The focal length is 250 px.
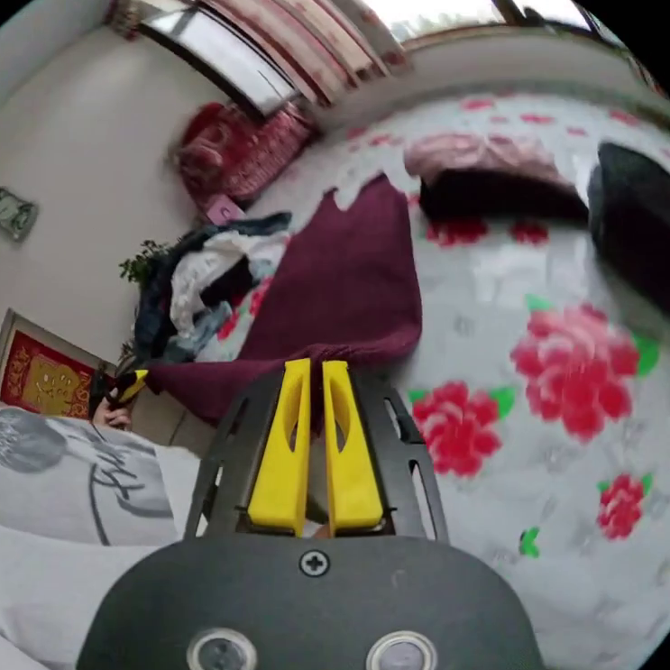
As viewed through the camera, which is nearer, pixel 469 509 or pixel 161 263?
pixel 469 509

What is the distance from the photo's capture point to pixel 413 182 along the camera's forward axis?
2.354ft

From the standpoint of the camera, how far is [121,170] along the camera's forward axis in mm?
1334

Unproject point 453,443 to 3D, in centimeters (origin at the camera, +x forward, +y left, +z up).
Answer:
(31.4, -16.9, -14.5)

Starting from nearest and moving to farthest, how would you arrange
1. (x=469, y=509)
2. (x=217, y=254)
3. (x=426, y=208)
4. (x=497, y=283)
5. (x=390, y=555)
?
(x=390, y=555) < (x=469, y=509) < (x=497, y=283) < (x=426, y=208) < (x=217, y=254)

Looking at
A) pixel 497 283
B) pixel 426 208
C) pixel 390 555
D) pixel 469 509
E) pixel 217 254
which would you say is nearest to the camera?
pixel 390 555

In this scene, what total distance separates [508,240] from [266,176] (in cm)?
174.3

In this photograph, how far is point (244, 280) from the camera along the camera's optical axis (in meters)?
0.870

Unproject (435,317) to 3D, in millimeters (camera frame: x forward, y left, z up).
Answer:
(440, -180, 33)

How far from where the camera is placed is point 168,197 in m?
1.641

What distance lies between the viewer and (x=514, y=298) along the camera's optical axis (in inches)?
14.81

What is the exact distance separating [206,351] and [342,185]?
0.866 metres

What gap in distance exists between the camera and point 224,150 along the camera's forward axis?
142.6 centimetres

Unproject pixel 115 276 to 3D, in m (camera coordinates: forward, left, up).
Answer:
(1.513, 1.707, 0.530)

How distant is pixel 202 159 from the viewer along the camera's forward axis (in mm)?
1384

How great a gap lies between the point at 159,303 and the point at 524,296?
1.201 meters

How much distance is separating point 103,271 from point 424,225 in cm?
220.5

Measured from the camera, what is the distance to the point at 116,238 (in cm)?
145.7

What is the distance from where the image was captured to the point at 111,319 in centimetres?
154.0

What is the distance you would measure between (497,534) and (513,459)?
0.098 m

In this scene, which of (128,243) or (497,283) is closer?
(497,283)

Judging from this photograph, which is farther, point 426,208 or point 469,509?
point 426,208

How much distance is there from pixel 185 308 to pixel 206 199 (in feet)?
4.158
